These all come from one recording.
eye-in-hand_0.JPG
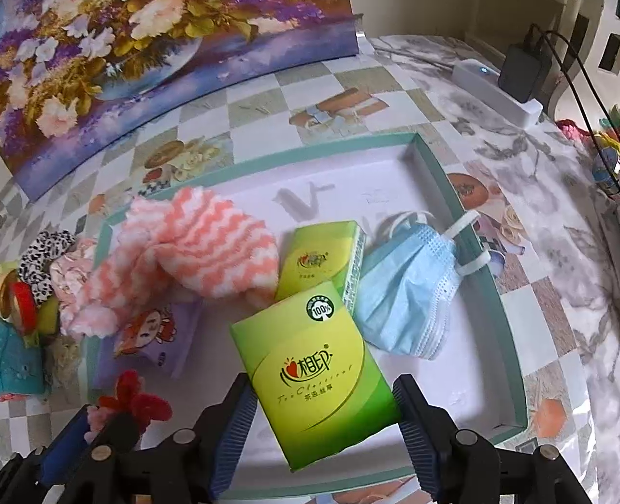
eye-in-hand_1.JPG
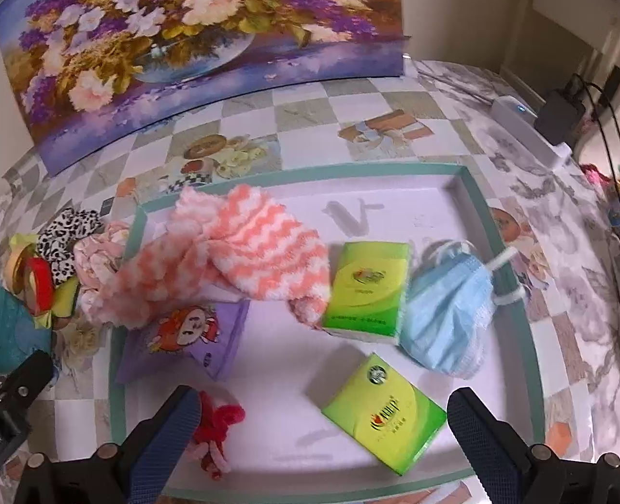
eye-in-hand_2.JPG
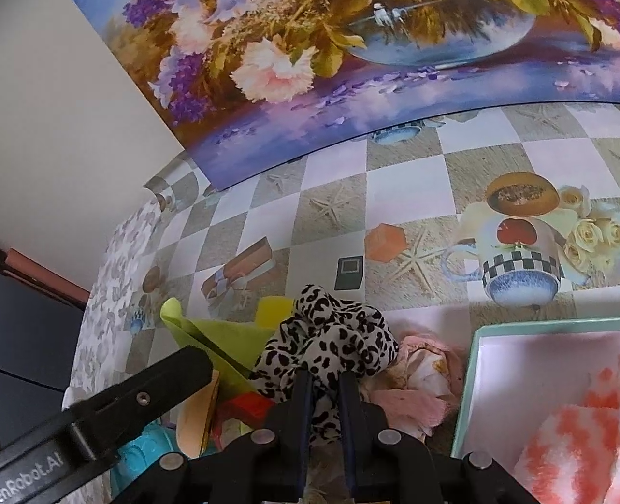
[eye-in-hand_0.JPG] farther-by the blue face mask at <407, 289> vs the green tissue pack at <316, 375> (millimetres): 68
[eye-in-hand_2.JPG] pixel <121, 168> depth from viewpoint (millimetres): 497
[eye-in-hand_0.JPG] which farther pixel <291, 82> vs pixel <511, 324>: pixel <291, 82>
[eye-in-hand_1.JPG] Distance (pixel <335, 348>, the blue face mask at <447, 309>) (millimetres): 79
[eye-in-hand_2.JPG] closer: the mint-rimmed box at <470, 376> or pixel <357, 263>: mint-rimmed box at <470, 376>
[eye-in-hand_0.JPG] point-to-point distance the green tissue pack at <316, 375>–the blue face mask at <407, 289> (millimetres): 91
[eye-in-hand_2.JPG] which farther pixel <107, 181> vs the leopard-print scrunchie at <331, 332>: pixel <107, 181>
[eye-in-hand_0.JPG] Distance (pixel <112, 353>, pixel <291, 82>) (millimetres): 345
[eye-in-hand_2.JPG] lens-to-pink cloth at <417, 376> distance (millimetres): 131
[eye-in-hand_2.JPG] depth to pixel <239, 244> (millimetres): 293
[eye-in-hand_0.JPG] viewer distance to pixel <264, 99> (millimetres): 320
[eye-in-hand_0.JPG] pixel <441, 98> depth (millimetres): 289
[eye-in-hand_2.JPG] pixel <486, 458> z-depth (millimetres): 51
